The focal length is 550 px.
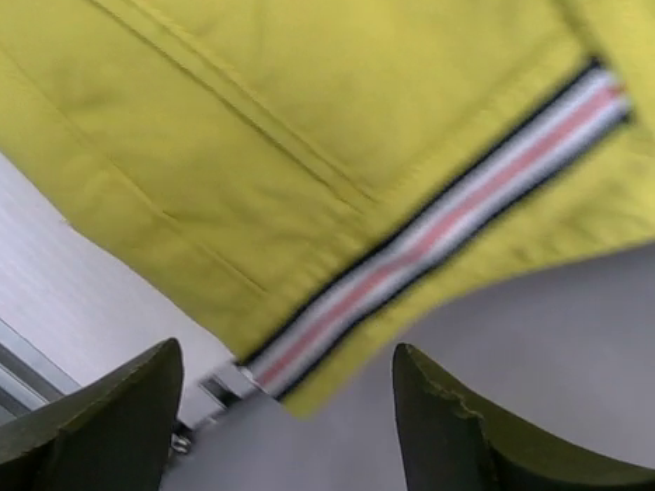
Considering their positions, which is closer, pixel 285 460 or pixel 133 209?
pixel 133 209

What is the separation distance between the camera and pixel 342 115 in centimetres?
16.3

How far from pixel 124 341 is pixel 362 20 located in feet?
0.46

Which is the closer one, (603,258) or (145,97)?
(145,97)

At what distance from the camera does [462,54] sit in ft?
0.52

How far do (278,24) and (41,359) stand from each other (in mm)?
153

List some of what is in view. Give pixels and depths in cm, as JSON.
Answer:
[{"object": "striped lining strip", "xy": [449, 213], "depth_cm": 16.9}]

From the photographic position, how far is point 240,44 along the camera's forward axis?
0.15m

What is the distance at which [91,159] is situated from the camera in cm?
16.4

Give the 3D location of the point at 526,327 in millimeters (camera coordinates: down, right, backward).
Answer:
(31, 75, -208)

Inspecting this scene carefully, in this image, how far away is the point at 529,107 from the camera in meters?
0.16

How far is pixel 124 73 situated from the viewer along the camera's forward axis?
15.8 cm

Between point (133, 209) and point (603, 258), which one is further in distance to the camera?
point (603, 258)

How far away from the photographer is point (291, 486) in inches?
8.58

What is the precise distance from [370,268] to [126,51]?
9.5 centimetres

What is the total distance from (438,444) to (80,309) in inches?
5.84

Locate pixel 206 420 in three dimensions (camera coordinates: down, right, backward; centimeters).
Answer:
(8.1, -5.6, -24.6)

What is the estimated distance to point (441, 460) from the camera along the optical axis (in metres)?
0.10
